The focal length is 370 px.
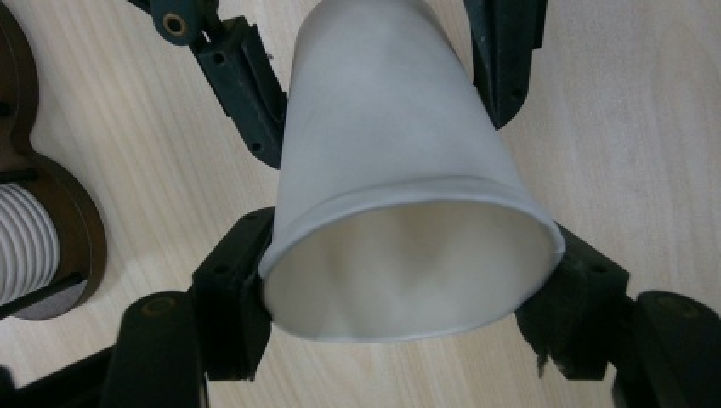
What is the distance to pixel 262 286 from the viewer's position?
0.071 m

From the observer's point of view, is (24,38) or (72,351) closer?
(24,38)

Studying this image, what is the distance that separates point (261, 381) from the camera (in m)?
0.230

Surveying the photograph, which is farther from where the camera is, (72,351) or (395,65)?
(72,351)

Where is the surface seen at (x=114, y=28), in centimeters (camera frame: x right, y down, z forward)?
(-13.1, -9.4, 19.5)

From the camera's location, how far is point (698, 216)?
17.4 cm

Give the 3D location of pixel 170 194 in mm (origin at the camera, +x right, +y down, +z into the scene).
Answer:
(-109, -6, 211)

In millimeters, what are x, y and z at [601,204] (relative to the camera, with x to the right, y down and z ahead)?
(117, 0, 179)

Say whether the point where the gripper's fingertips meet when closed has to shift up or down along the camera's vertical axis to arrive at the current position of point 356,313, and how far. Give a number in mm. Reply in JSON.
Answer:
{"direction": "down", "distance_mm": 18}

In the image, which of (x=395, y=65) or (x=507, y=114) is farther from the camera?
(x=507, y=114)

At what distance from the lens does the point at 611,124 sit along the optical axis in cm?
17.1

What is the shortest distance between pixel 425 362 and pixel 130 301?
0.613 ft

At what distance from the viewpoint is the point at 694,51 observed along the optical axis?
0.160 m

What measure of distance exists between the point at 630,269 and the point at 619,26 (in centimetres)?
11.5

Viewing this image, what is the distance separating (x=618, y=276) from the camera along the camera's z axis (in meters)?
0.063

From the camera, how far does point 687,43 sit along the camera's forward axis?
160 mm

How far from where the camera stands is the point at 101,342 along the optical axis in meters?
0.243

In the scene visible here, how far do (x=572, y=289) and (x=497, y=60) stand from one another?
0.057 meters

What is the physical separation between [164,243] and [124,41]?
114 millimetres

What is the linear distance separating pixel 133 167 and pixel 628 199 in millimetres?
263

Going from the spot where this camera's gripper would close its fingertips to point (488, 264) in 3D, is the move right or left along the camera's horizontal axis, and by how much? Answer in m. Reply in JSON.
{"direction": "right", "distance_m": 0.018}

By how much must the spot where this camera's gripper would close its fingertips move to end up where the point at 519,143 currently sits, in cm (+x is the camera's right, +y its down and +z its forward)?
(6.7, -3.7, 6.4)

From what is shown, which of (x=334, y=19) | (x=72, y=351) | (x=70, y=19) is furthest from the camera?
(x=72, y=351)

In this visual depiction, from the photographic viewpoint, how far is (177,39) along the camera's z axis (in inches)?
3.52

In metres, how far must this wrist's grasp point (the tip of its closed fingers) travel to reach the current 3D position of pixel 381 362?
0.132

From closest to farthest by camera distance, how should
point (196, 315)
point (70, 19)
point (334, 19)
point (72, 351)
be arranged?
1. point (196, 315)
2. point (334, 19)
3. point (70, 19)
4. point (72, 351)

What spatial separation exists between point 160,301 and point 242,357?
1.9 centimetres
